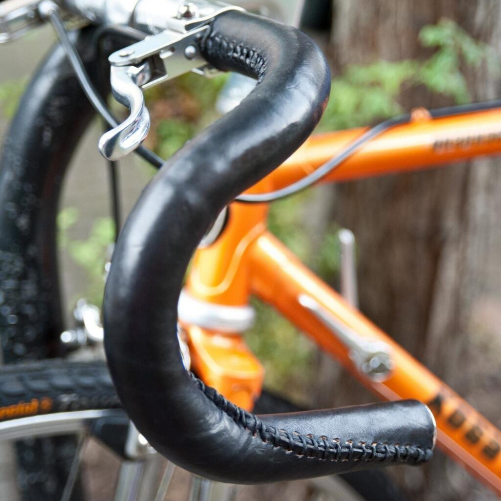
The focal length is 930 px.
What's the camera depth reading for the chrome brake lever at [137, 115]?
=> 41 cm.
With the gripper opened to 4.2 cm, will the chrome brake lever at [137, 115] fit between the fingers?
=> Yes.
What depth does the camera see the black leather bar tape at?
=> 37 cm.
